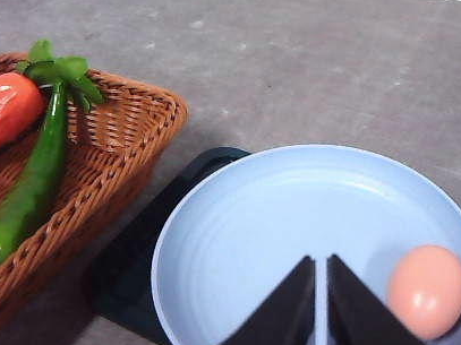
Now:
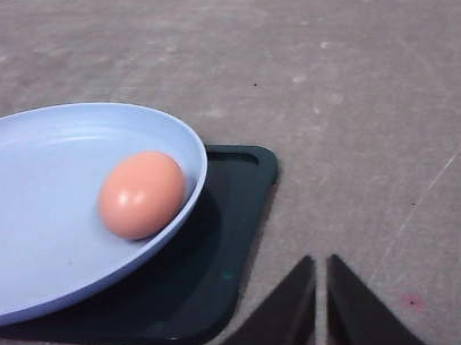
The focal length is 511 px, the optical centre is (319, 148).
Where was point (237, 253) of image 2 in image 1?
out of view
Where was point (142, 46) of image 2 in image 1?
[374, 61]
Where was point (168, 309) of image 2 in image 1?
out of view
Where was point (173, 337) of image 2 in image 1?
out of view
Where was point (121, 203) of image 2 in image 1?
[415, 305]
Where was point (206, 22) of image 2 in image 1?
[436, 40]
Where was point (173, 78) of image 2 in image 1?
[412, 113]
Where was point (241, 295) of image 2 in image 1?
out of view
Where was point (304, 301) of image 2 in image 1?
on the gripper
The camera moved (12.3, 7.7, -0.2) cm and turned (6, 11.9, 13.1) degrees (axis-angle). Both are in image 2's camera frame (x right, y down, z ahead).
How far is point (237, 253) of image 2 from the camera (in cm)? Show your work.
Same point in image 1: out of view, so can't triangulate
Depth ≈ 28.3 cm
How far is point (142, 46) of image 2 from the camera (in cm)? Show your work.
Same point in image 1: (374, 61)
Lens distortion: small
Without the rotation = (374, 61) rotated by (-6, -11.9, -13.1) degrees = (253, 117)
Parallax in x = 253 - 142 = 111 px
Pixels from centre = 253 - 319 = -66 px
Depth = (focal length × move right - pixels from centre × move ahead) / parallax = (511 × 12.3 - (-66) × (-0.2)) / 111 = (6285.3 - 13.2) / 111 = 6272.1 / 111 = 56.5 cm
